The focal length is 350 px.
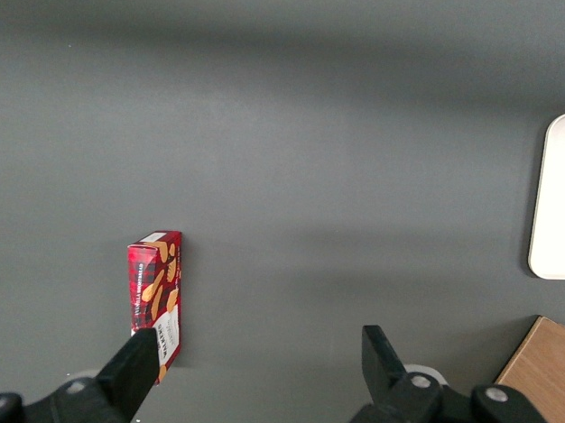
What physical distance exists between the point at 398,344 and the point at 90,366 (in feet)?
1.678

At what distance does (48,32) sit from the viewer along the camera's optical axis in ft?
1.629

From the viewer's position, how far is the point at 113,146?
1.698 ft

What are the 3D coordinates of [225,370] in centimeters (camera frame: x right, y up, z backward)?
(-9.3, -25.8, -56.2)

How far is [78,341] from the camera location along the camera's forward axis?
1.811 ft

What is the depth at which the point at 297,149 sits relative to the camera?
522 mm

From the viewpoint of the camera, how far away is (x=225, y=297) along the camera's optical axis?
0.549 m

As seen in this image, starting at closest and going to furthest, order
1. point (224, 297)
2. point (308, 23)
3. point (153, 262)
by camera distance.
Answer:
point (153, 262), point (308, 23), point (224, 297)

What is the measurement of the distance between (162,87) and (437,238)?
0.472m

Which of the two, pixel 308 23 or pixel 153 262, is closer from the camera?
pixel 153 262

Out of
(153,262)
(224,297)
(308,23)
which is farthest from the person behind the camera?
(224,297)

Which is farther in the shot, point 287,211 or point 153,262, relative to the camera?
point 287,211

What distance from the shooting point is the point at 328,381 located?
0.569 m

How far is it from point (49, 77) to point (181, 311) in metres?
0.398

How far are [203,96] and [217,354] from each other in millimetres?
400

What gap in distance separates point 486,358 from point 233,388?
1.374 ft

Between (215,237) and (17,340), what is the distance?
1.173ft

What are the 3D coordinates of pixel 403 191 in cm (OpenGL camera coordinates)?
(18.5, 3.0, -53.3)

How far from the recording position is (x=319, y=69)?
1.667ft

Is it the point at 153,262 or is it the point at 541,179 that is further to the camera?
the point at 541,179

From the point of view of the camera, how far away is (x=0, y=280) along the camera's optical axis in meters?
0.537

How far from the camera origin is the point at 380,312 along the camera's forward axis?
556 mm

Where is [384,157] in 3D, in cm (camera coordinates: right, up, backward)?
(15.2, 8.1, -52.5)
